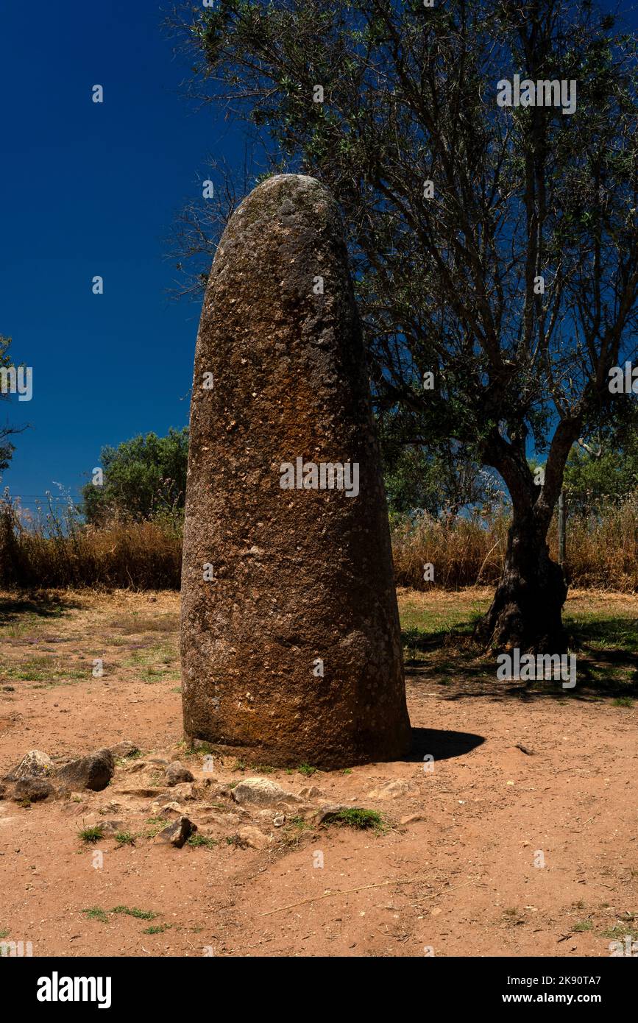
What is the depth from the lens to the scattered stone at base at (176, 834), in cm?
455.9
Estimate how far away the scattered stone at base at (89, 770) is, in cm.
530.1
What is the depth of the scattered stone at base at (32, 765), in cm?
544.1
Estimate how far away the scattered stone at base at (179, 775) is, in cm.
528.1
